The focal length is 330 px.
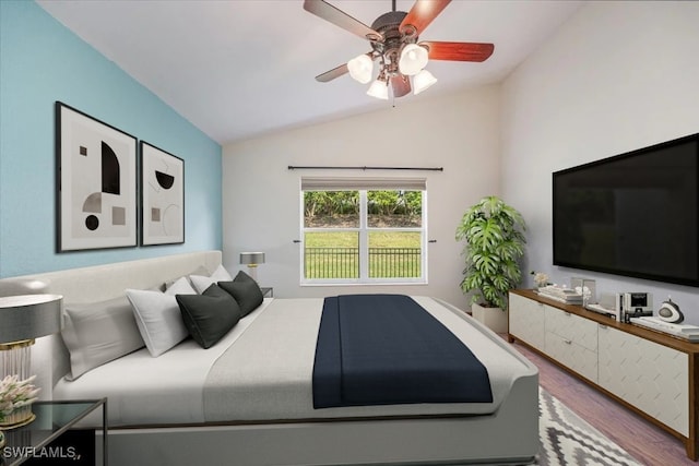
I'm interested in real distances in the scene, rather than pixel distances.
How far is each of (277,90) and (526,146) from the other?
9.46 ft

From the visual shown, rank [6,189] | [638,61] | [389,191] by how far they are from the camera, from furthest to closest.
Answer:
[389,191], [638,61], [6,189]

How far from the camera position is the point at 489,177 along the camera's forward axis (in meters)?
4.48

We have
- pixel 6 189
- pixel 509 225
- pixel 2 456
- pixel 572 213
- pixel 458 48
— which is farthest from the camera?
pixel 509 225

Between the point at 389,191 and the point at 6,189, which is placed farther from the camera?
the point at 389,191

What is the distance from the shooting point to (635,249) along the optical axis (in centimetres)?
242

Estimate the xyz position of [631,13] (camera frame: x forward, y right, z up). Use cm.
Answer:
(251, 215, 167)

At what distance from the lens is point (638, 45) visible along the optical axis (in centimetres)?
246

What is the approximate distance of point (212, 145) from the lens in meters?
4.02

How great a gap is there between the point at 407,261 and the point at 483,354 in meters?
2.89

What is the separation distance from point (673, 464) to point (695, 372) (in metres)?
0.48

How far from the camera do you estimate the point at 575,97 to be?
3111mm

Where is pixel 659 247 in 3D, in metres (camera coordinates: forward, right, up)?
(2.23, 2.09, -0.10)

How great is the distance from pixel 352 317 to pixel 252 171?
109 inches

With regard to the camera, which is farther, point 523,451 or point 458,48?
point 458,48

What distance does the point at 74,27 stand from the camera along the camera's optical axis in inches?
72.2

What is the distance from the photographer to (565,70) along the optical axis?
3234 mm

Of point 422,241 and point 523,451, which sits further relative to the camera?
point 422,241

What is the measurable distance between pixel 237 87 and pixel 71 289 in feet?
6.70

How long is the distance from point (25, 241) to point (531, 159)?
14.3 feet

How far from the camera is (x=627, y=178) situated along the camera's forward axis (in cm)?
249

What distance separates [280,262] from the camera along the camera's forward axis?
173 inches

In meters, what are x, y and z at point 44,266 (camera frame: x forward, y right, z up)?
(1.70, -1.57, -0.17)
